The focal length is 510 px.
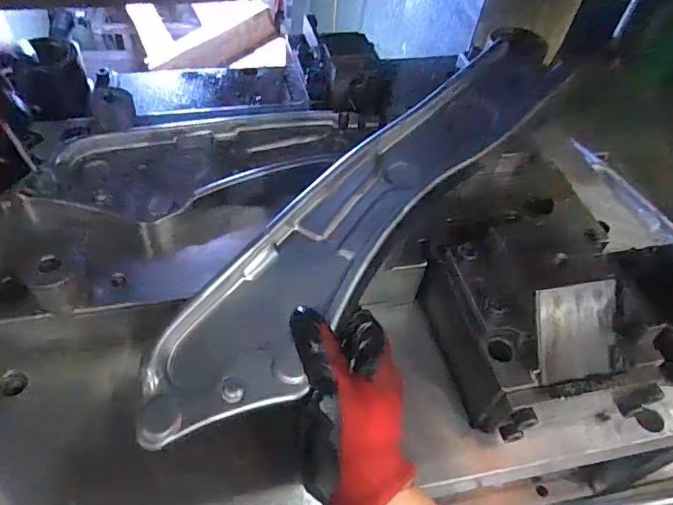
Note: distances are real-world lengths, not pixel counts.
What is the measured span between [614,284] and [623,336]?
4.0 cm

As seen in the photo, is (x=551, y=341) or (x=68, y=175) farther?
(x=68, y=175)

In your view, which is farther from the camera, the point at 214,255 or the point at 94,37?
the point at 94,37

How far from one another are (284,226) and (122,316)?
0.152m

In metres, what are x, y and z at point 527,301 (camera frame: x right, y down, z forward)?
(0.132, 0.034, 0.366)

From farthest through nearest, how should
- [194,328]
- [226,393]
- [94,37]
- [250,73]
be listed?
1. [94,37]
2. [250,73]
3. [194,328]
4. [226,393]

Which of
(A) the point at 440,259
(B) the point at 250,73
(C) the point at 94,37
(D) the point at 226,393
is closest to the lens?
(D) the point at 226,393

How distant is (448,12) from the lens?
0.977 meters

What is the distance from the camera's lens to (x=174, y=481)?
1.250 ft

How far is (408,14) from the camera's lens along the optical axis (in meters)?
1.126

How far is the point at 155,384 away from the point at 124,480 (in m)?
0.085

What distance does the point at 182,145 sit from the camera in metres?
0.475

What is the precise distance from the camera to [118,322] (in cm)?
40.6

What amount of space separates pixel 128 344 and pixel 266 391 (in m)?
0.141

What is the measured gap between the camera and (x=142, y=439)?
13.33 inches

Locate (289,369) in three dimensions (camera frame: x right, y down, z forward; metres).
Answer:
(-0.033, 0.080, 0.347)

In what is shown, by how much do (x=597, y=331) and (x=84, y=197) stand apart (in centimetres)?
40.8

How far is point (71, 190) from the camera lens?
420mm

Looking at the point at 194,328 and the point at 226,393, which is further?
the point at 194,328

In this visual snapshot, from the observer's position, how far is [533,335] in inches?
14.31

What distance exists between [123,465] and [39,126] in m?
0.341

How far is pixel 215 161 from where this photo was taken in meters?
0.473

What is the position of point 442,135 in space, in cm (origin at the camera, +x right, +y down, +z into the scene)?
(9.0, -9.9, 45.2)
